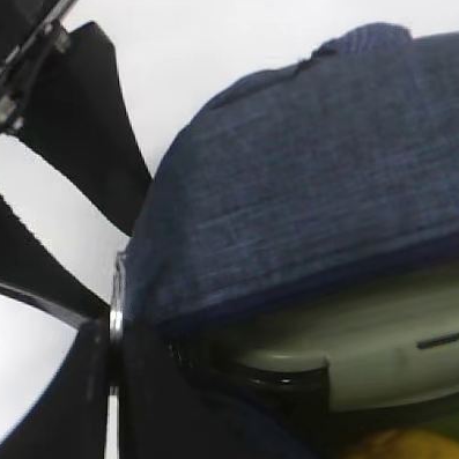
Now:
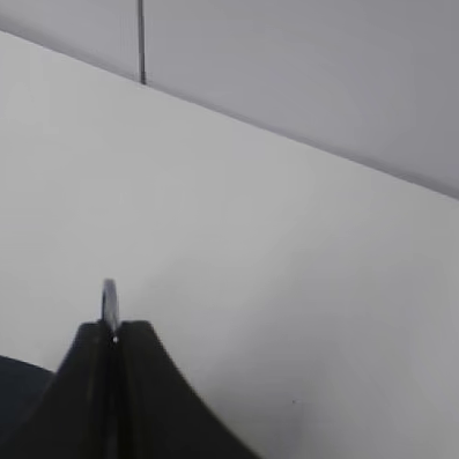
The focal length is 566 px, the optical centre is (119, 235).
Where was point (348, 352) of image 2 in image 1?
out of view
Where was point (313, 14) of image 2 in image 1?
out of view
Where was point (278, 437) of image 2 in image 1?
out of view
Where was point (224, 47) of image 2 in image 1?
out of view
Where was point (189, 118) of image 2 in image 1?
out of view
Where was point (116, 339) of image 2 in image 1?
on the gripper
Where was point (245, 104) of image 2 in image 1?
out of view
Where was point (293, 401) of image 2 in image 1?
out of view
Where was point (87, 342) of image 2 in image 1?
on the gripper
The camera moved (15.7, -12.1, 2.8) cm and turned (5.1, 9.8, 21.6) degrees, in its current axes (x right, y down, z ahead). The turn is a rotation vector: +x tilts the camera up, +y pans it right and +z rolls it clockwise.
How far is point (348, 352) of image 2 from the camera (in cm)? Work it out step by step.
Same point in image 1: out of view, so can't triangulate
Depth by eye ≈ 34.2 cm
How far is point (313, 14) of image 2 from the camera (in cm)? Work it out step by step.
Same point in image 1: out of view, so can't triangulate
Depth by eye ≈ 37.4 cm
